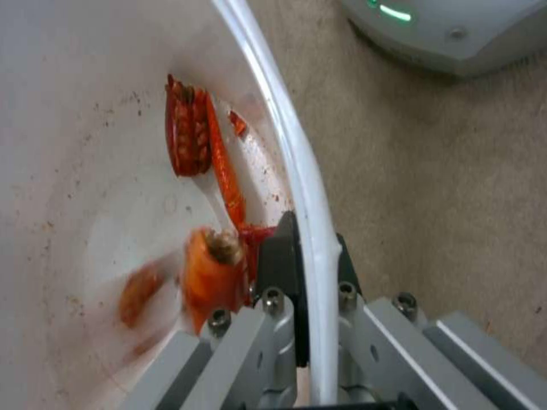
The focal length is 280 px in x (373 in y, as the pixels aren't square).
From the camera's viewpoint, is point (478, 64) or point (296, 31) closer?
point (478, 64)

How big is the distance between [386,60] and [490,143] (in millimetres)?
256

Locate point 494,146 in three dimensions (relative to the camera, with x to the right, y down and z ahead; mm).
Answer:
(454, -92, 575)

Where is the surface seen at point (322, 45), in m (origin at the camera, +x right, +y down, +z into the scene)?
(0.122, -0.306, 0.708)

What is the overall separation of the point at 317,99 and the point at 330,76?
0.178 feet

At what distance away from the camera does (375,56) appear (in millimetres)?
663

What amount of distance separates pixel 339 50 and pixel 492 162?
1.251ft

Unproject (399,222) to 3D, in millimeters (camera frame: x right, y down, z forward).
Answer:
(290, 29, 646)

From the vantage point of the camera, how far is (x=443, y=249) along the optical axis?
613mm

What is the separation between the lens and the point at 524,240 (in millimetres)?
558

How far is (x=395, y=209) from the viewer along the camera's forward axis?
25.55 inches

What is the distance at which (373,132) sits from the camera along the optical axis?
0.664m

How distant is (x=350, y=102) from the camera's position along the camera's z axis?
685 millimetres

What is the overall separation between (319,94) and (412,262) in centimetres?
37.5

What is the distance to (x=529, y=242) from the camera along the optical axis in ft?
1.820

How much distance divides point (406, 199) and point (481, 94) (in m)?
0.217

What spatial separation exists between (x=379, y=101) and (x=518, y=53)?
0.818 ft

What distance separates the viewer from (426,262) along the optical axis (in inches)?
24.67

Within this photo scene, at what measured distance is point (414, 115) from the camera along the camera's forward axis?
24.85 inches
